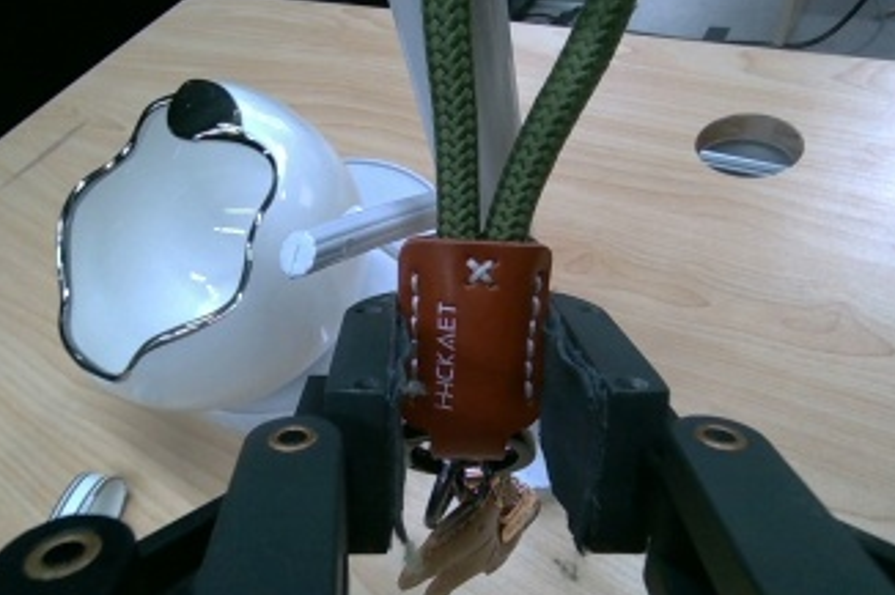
* **the brown leather tag at 473,283 camera distance:** 0.087 m
* **width (the brown leather tag at 473,283):** 0.020 m
* **the brown leather tag at 473,283 actual length:** 0.033 m
